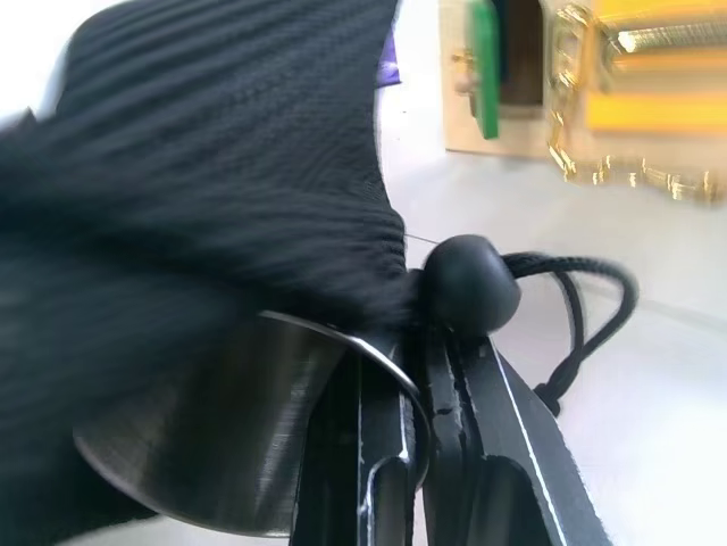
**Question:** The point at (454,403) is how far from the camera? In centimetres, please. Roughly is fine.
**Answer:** 7 centimetres

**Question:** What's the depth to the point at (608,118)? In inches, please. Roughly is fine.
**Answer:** 10 inches

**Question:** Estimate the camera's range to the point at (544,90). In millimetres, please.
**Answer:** 272 millimetres

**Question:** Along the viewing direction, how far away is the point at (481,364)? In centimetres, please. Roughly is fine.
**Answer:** 7 centimetres

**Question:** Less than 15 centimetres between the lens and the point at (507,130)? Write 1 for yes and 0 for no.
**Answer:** 0

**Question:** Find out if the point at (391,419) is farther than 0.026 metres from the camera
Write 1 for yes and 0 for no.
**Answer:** 1

